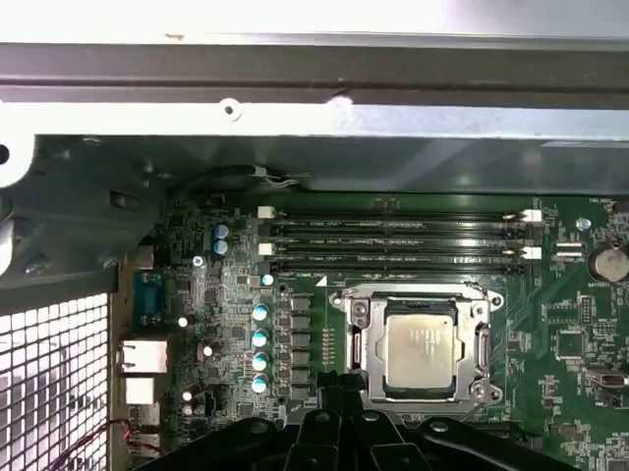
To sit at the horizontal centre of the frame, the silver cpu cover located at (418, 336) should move left.
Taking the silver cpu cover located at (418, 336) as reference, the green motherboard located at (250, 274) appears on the left side in the photo.
